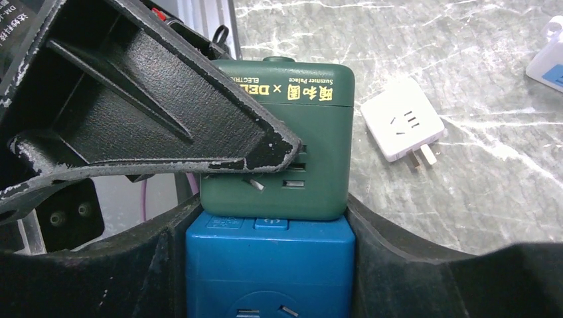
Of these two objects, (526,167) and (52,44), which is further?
(526,167)

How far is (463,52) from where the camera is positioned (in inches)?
11.77

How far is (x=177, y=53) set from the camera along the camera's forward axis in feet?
0.29

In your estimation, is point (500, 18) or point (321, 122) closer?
point (321, 122)

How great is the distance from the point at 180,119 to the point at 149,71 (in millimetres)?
18

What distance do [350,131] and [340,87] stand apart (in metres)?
0.02

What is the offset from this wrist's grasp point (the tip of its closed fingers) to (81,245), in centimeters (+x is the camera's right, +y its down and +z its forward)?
(-12.2, 3.6, 2.8)

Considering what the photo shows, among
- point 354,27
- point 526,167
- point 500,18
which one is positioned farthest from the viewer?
point 354,27

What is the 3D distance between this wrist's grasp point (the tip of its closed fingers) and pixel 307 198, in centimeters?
5.0

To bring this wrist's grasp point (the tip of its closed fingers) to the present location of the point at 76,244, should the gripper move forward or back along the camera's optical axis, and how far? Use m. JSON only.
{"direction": "forward", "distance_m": 0.025}

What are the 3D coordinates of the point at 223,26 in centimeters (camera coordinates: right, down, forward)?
(-8.8, -18.2, 39.7)

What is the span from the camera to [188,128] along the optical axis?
0.311 ft

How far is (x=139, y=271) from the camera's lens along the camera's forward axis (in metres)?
0.07

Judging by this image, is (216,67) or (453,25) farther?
(453,25)

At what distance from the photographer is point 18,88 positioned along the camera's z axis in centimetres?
8.6

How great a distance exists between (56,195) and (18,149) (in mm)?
90

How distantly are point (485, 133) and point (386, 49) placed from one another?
0.455 feet

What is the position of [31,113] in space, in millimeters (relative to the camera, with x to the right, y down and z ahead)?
(-84, -15, 94)

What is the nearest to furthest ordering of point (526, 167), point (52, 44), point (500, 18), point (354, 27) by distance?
point (52, 44)
point (526, 167)
point (500, 18)
point (354, 27)

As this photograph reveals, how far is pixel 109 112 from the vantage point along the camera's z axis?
9.8 centimetres

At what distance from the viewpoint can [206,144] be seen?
9.5cm

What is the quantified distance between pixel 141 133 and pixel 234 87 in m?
0.04

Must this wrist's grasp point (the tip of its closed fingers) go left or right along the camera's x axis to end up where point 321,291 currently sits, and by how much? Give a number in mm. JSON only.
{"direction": "right", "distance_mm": 17}

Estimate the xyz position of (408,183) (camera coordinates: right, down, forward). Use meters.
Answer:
(0.129, 0.028, 0.305)

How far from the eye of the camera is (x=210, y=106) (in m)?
0.09

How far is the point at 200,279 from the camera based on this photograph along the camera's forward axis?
0.308 feet

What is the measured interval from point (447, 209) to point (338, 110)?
9.77 inches
